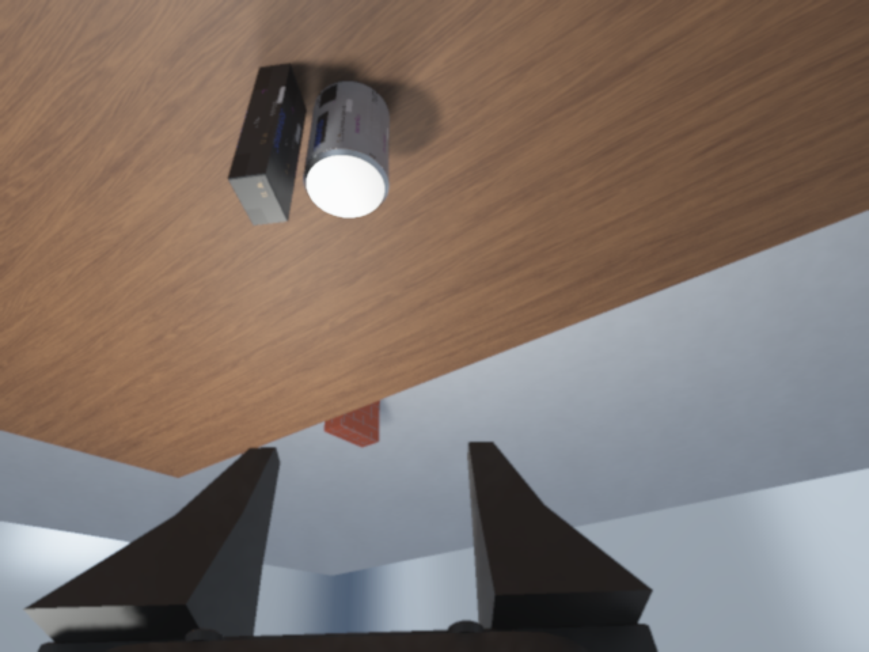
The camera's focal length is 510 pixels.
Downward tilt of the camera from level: 35 deg
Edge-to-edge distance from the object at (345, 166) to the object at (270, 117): 0.006m
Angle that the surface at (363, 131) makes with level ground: 90 deg
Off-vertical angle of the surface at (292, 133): 0 deg
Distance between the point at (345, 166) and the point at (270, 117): 0.070m
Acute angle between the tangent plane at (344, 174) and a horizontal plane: 0 deg
